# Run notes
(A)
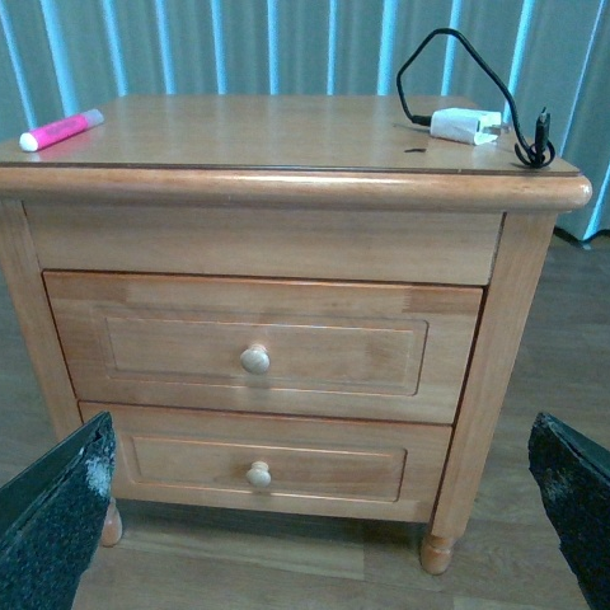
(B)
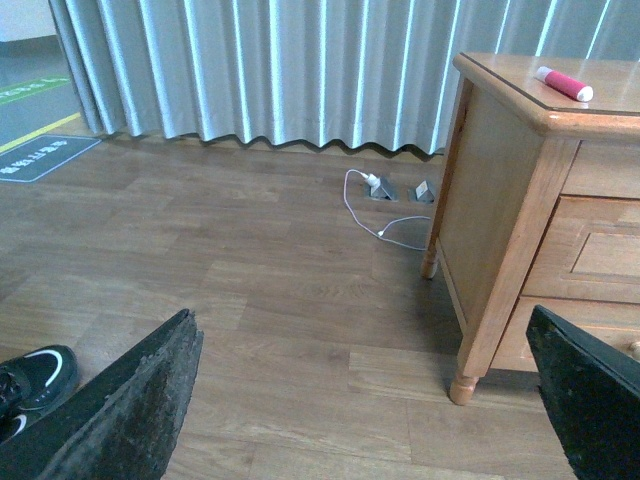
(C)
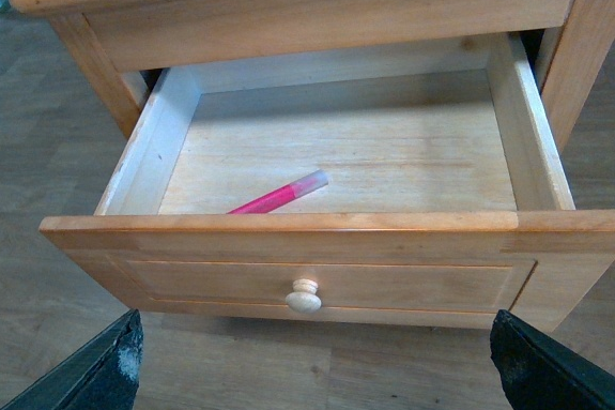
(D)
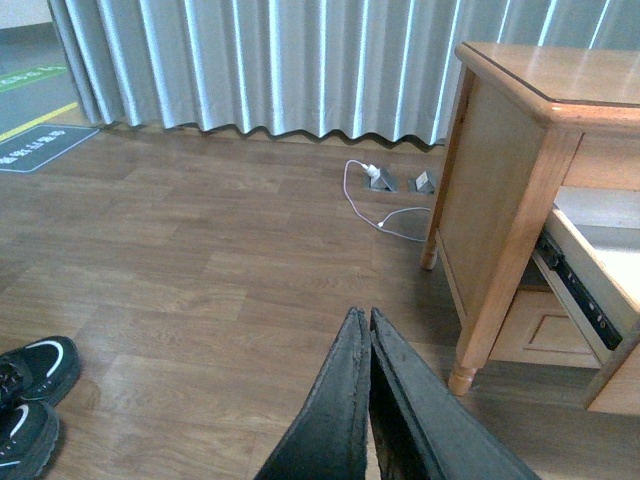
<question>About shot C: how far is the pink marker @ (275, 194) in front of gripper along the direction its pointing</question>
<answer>Roughly 0.293 m</answer>
